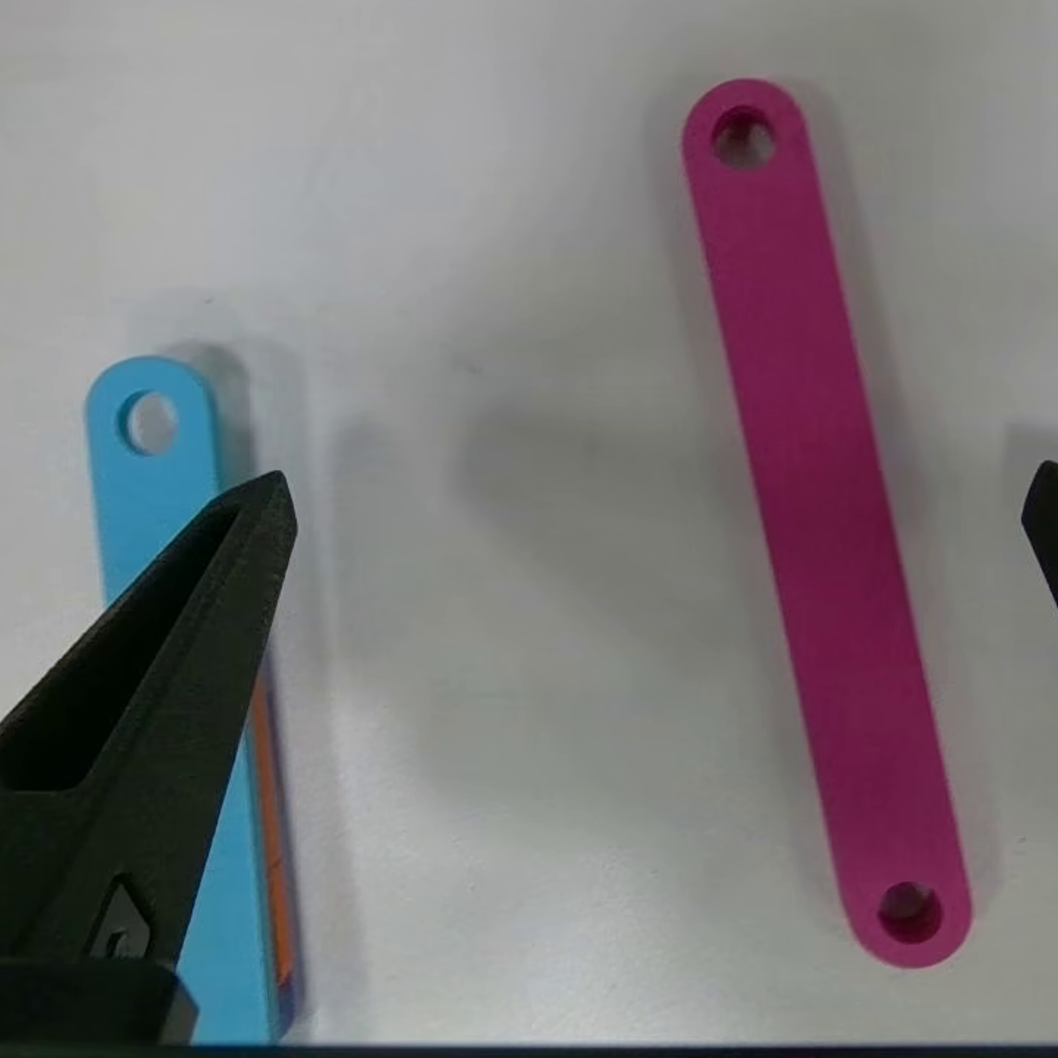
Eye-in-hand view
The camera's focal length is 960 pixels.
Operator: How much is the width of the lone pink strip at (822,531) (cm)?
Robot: Measured across, the lone pink strip at (822,531) comes to 1.8 centimeters.
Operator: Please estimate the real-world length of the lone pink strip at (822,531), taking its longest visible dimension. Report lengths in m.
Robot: Based on the photo, the length of the lone pink strip at (822,531) is estimated at 0.126 meters.
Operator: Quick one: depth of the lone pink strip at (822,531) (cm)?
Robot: The lone pink strip at (822,531) is at a depth of 13.4 centimeters.
